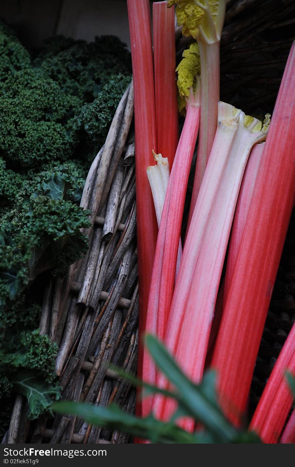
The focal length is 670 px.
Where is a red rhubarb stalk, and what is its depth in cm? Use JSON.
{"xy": [173, 211], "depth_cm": 70.9}
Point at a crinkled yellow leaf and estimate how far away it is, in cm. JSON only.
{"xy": [188, 70], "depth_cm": 73.9}
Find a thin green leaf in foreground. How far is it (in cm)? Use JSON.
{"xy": [185, 399], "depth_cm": 45.2}
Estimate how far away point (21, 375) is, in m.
0.653
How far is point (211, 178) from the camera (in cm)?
69.8
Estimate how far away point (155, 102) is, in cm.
77.3
